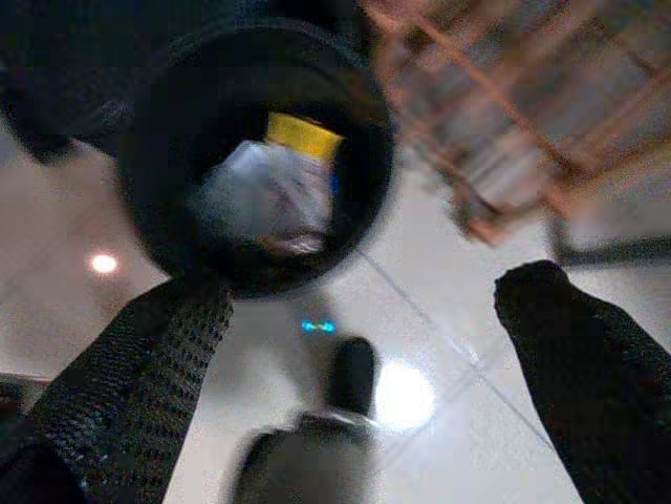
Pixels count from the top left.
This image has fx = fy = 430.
Q1. Please tell me whether the surface at (158, 106) or the surface at (139, 372) is farther from the camera.
A1. The surface at (158, 106).

Q2. Where along the depth axis is the surface at (57, 47), counting from the camera?
A2. Approximately 14.2 inches.

Q3. How far from the camera would you say the surface at (534, 390) is?
A3. Approximately 3.4 inches.

